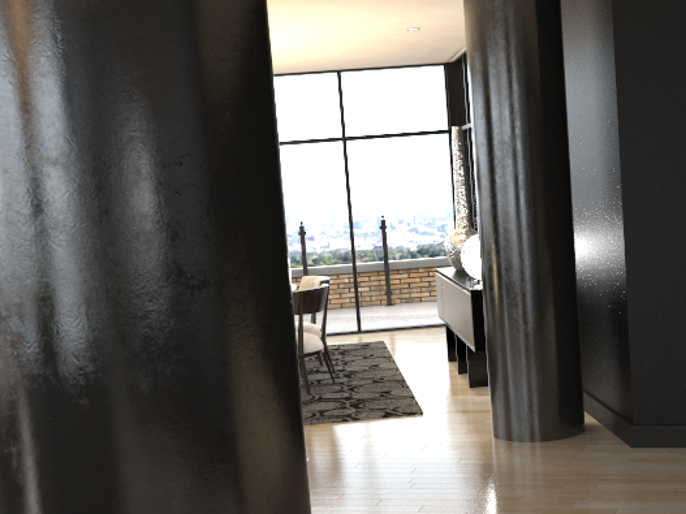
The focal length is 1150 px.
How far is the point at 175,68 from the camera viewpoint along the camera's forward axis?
2.88 metres

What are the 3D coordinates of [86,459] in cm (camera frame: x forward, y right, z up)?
(283, -63, -50)

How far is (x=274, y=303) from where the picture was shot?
10.1ft

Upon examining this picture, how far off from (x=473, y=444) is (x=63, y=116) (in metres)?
4.26

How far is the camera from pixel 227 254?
2965mm

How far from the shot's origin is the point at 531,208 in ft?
21.0

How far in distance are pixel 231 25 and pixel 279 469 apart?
3.83 ft

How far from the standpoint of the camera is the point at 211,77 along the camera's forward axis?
294cm

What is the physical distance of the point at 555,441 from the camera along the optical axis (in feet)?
21.1

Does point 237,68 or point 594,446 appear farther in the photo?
point 594,446

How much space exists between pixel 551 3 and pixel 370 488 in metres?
2.84

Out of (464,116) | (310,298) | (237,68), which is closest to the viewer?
(237,68)

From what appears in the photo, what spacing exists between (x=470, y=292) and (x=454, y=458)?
1.88 meters

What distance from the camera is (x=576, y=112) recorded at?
6.98m

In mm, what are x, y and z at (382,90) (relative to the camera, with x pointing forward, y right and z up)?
(11988, 412, 1714)

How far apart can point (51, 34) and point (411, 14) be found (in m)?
5.93

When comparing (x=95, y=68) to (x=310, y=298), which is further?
(x=310, y=298)

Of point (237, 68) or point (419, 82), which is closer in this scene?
point (237, 68)

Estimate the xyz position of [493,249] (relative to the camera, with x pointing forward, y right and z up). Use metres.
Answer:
(6.51, 0.86, 0.04)

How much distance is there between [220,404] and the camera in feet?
9.67

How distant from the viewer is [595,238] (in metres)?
6.71

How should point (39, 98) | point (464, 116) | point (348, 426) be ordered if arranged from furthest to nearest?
1. point (464, 116)
2. point (348, 426)
3. point (39, 98)

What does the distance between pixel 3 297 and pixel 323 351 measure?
6095 mm
